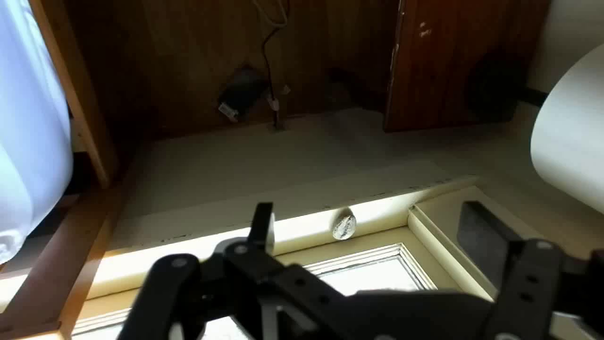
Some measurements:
Which one is closer up, the dark reddish wooden stand @ column 448, row 52 or the white-shaded lamp @ column 573, row 132?
Answer: The white-shaded lamp
Which is at less depth: the stone @ column 345, row 226 or point column 330, row 126?
Answer: The stone @ column 345, row 226
Find the real distance, not the image one, between the white-shaded lamp @ column 573, row 132 and the stone @ column 345, row 226. Answer in cm.
Answer: 42.8 cm
Please estimate how far point column 223, row 71 lies from the dark reddish wooden stand @ column 448, row 52. Answer in cm.
Answer: 73.2 cm
What depth does the camera see point column 223, row 71 at in cm?
Answer: 119.1 cm
What's the camera's distance to point column 143, row 64 in cm?
Answer: 112.0 cm
